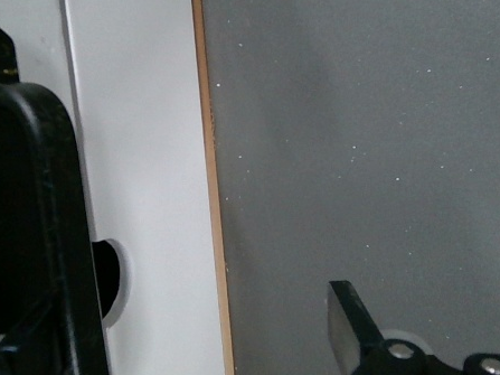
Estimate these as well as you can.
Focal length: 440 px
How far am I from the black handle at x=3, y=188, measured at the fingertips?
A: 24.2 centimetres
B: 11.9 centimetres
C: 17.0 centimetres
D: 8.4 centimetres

D

